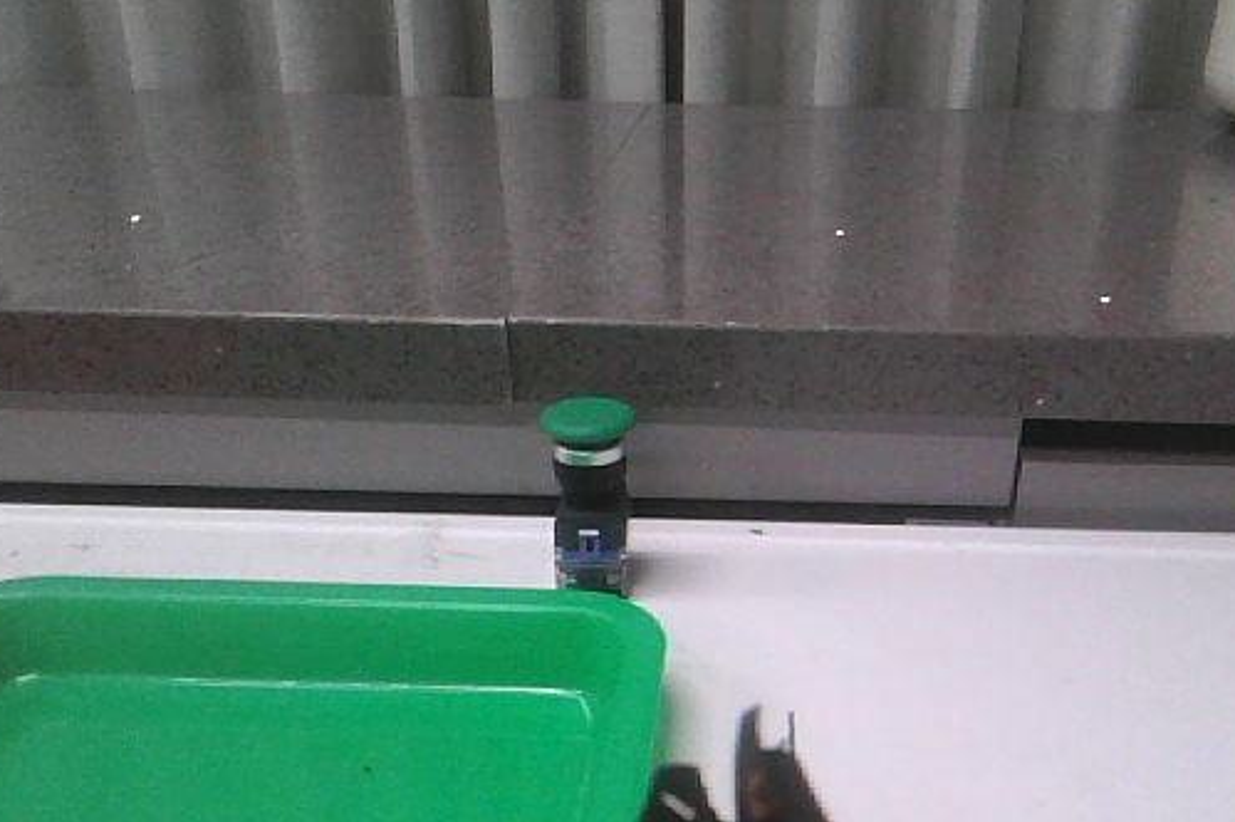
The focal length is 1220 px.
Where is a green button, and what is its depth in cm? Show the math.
Position in the image: (585, 424)
Endpoints: (540, 422), (634, 422)
Size in the image = 634 - 540 = 94 px
True size ≈ 3.7 cm
Distance = focal length · true size / size in the image = 1220 · 3.7 / 94 = 48.0 cm
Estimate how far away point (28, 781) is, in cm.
38.9
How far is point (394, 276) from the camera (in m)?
0.579
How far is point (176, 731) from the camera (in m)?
0.415
